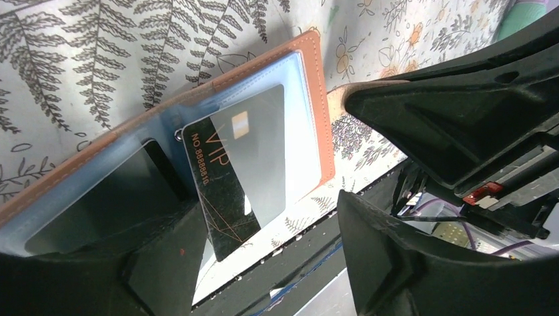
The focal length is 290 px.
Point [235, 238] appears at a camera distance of 16 cm.
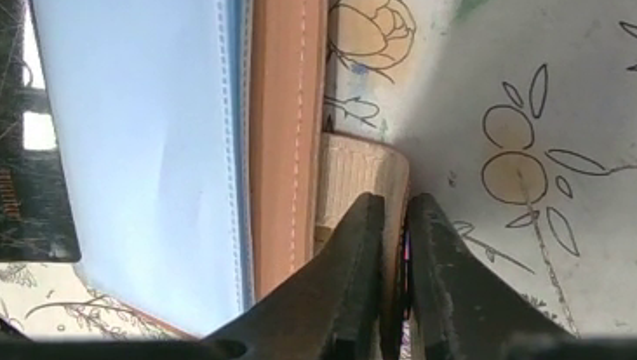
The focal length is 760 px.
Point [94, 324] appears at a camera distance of 24 cm.
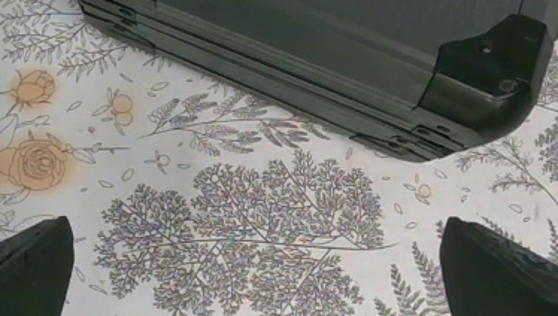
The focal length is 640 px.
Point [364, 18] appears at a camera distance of 25 cm.
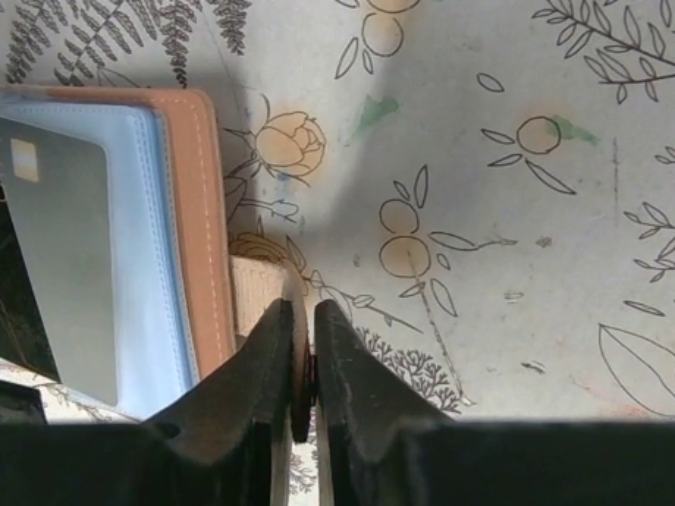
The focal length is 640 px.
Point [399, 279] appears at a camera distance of 16 cm.
